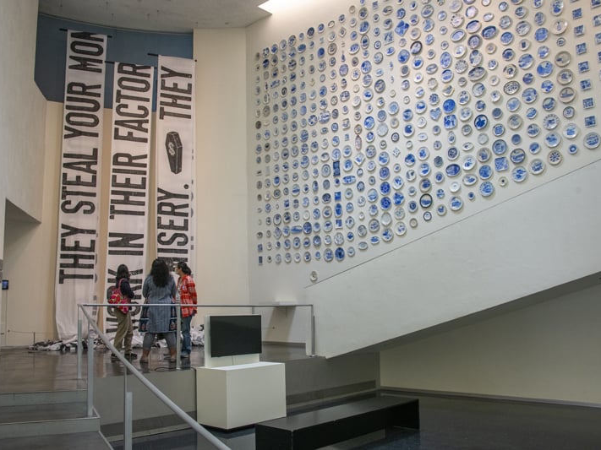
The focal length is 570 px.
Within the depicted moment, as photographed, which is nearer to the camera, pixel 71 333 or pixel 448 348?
pixel 448 348

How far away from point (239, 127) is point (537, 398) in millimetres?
7810

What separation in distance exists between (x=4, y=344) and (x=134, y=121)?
5061mm

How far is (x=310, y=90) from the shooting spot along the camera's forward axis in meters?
11.0

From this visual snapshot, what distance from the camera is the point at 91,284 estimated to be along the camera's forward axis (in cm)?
1110

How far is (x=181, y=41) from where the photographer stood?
42.1ft

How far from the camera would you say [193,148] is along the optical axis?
12.1 metres

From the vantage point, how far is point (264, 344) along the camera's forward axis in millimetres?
10867

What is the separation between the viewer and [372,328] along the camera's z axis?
306 inches

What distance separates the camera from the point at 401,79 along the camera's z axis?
945 centimetres

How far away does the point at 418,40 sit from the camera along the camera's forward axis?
9.27 m

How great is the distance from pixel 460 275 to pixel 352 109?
4.38 meters

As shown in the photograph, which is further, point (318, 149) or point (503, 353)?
point (318, 149)

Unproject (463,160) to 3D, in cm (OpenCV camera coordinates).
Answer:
(245, -96, 857)

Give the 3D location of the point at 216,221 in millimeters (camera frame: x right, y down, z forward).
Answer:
(-1782, -72, 12085)

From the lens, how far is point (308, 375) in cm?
821

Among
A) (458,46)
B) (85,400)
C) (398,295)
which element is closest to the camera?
(85,400)

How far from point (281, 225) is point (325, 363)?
3521 mm

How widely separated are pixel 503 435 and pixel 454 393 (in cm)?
277

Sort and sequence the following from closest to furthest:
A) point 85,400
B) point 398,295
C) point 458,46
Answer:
1. point 85,400
2. point 398,295
3. point 458,46

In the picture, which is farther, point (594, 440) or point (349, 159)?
point (349, 159)

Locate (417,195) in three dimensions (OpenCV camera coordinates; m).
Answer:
(1.85, -0.47, 9.07)

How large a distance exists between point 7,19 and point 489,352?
887 centimetres
